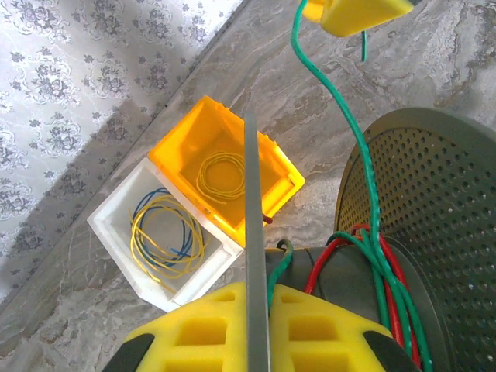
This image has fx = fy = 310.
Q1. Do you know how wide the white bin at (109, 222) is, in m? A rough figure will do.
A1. I'd put it at 0.12 metres.

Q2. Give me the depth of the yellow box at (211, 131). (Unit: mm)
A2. I'd say 475 millimetres.

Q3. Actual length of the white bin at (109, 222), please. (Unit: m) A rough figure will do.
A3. Somewhere around 0.19 metres.

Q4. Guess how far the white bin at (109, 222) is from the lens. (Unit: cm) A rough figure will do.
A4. 43 centimetres or so.

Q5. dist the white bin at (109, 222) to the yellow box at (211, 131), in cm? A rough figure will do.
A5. Close to 20 centimetres.

